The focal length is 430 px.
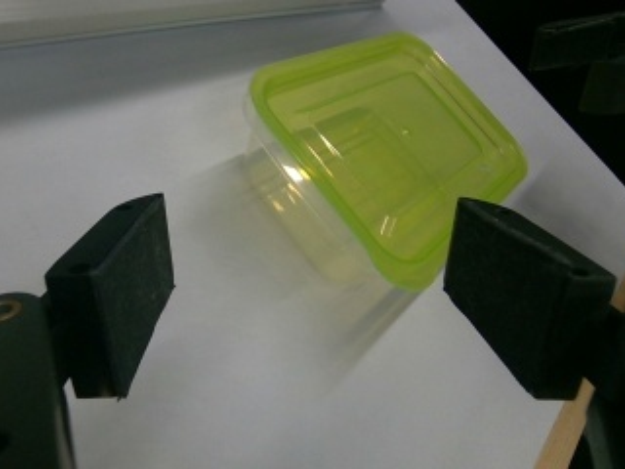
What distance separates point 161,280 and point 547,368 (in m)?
0.080

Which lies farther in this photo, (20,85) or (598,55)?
(598,55)

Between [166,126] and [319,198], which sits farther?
[166,126]

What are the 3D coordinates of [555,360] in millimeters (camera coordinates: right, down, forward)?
(44, 23, 80)

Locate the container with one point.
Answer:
[379,147]

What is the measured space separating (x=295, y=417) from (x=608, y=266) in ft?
1.002

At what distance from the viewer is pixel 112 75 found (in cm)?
20.2

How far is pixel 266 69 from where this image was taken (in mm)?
181

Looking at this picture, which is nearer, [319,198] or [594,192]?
[319,198]

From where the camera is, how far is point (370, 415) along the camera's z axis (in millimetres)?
185

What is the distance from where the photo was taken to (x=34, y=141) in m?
0.168

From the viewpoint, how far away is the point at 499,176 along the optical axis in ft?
0.776

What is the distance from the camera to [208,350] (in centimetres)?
16.3

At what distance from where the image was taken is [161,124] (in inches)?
7.99

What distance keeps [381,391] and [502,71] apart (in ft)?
1.216

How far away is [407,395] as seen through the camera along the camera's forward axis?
0.199 metres

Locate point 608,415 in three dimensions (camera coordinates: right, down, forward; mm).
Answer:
(48, 29, 72)

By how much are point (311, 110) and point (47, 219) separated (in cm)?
11.9
